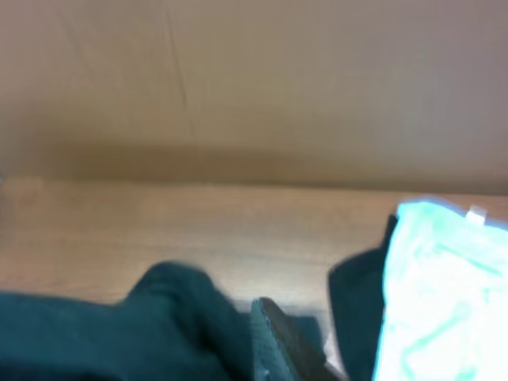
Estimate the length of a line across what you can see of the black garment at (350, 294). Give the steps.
Physical span ~ 8.6 cm
Edge pixels: (329, 292), (383, 299)
Span in pixels = sqrt((383 - 329)**2 + (299 - 292)**2) = 54 px
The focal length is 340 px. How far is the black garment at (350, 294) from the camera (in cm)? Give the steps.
Distance from the camera = focal length * physical span / span in pixels = 340 * 8.6 / 54 = 54.1 cm
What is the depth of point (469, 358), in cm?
48.8
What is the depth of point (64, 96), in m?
0.582
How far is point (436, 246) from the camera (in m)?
0.595
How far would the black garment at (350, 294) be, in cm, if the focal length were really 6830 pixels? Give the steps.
Distance from the camera = focal length * physical span / span in pixels = 6830 * 8.6 / 54 = 1087.7 cm
